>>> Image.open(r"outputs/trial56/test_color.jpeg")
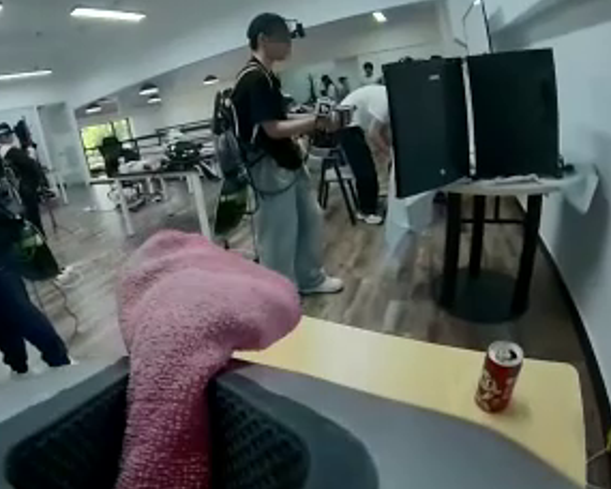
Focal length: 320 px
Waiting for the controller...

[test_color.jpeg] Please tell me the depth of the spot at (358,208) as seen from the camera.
around 317 cm
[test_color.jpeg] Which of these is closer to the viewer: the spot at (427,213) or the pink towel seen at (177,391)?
the pink towel seen at (177,391)
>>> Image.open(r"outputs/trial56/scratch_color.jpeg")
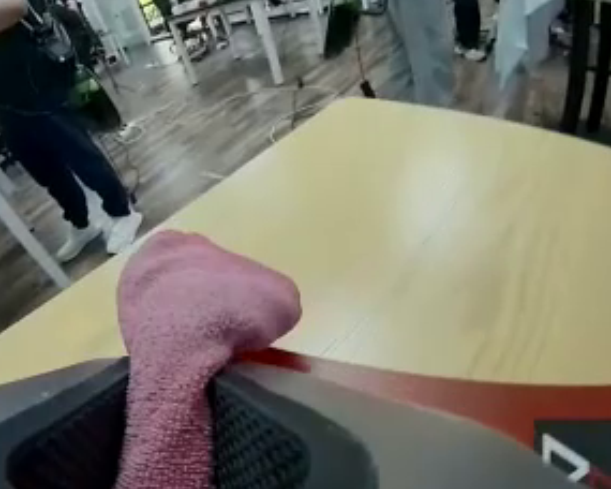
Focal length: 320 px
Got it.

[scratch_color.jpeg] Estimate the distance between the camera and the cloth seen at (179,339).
around 9 cm
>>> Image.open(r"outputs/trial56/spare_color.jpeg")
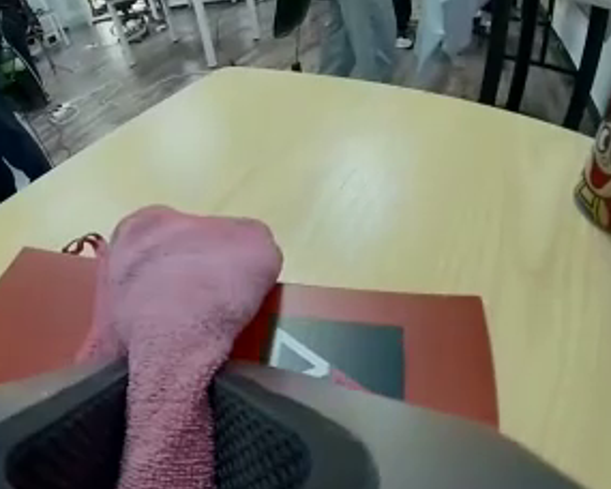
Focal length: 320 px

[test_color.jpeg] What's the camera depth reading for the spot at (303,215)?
around 189 cm
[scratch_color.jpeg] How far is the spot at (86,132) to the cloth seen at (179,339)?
around 138 cm
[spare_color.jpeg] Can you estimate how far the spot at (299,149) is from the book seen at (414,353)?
around 20 cm
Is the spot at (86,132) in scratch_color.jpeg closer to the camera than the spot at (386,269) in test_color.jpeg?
yes
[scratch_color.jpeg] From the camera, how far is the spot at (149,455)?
around 7 cm
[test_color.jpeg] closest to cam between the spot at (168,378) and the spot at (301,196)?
the spot at (168,378)
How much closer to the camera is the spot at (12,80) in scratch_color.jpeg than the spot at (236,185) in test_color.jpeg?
102 cm
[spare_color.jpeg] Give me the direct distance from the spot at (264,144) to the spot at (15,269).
around 23 cm
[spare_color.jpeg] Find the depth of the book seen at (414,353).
around 13 cm
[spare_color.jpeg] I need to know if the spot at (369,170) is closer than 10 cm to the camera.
no
